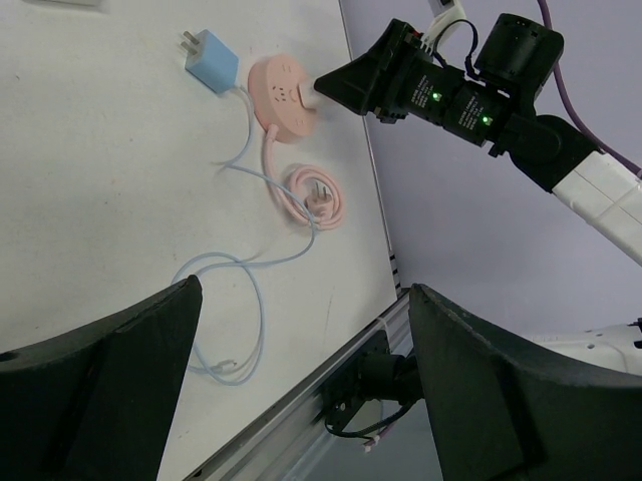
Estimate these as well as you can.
Question: Which border of the image, right or left, is farther from the plug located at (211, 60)?
Answer: right

Question: After a pan to centre the plug that goes twice as far as needed, on which side of centre does the plug end up, right or left?
Answer: right

